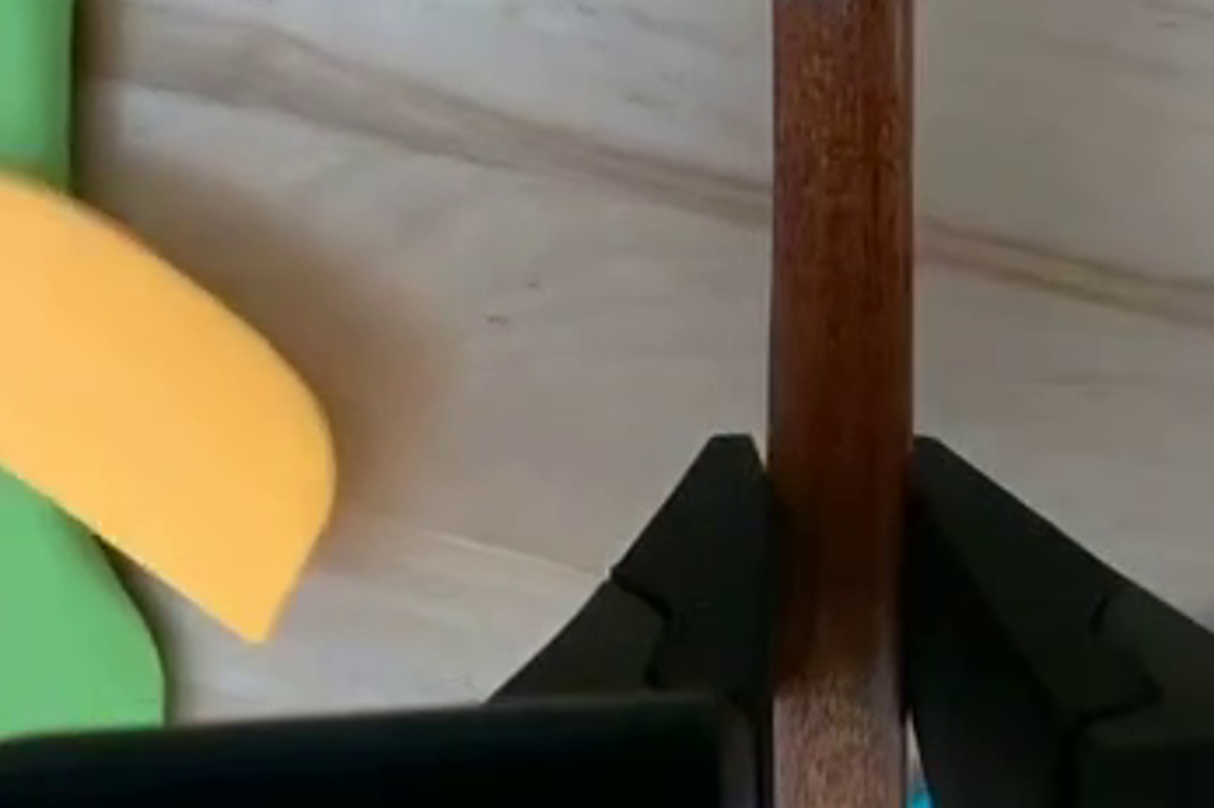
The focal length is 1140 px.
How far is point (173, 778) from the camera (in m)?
0.035
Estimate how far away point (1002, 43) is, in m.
0.108
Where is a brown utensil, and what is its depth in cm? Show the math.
Location: (851, 484)
Edges: (774, 269), (911, 269)
Size in the image = 911 - 774 = 137 px
Physical size ≈ 1.1 cm
Distance = focal length × physical size / size in the image = 1140 × 1.1 / 137 = 9.2 cm
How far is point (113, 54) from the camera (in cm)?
12.7
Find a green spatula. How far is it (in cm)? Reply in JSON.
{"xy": [43, 666], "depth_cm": 14.9}
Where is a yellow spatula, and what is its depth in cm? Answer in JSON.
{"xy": [75, 358], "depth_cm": 12.4}
